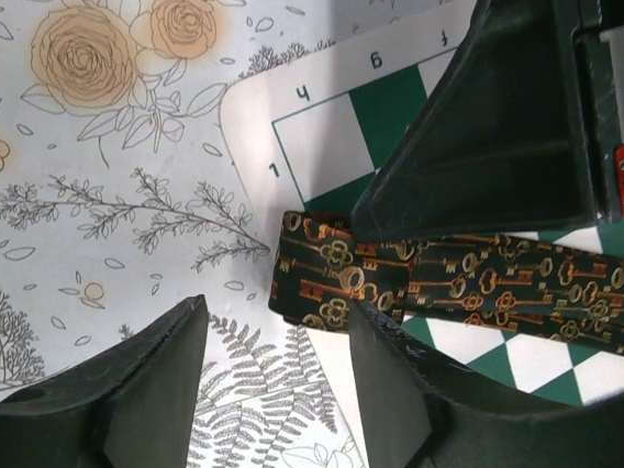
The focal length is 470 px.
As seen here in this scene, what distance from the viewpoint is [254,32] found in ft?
0.653

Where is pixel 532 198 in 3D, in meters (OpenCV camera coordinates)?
(0.068, -0.011, 0.150)

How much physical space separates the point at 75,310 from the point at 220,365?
6.6 cm

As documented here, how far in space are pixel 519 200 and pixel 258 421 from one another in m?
0.148

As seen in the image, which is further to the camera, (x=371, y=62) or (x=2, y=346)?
(x=371, y=62)

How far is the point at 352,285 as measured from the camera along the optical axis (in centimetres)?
18.3

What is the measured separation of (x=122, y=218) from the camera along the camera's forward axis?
0.621 ft

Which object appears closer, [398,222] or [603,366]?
[398,222]

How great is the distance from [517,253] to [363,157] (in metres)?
0.089

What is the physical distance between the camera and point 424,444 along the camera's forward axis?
68mm

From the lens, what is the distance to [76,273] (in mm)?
186

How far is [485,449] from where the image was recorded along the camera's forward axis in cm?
5.0

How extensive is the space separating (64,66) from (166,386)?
14.3 cm

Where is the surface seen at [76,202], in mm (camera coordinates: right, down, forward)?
(-95, -13, 183)

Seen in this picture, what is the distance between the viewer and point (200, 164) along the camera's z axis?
0.197 metres

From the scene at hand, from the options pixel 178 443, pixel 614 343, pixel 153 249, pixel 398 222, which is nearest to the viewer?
pixel 178 443

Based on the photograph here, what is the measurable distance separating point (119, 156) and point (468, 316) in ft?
0.589

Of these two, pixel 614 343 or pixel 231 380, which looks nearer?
pixel 231 380

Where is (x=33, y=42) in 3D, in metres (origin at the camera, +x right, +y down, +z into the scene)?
(-0.106, -0.073, 0.173)

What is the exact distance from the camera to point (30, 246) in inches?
7.06

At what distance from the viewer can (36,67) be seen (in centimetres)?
17.4

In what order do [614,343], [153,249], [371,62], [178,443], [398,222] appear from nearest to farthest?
[178,443] < [398,222] < [153,249] < [371,62] < [614,343]

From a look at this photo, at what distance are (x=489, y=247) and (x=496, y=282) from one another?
0.058 feet
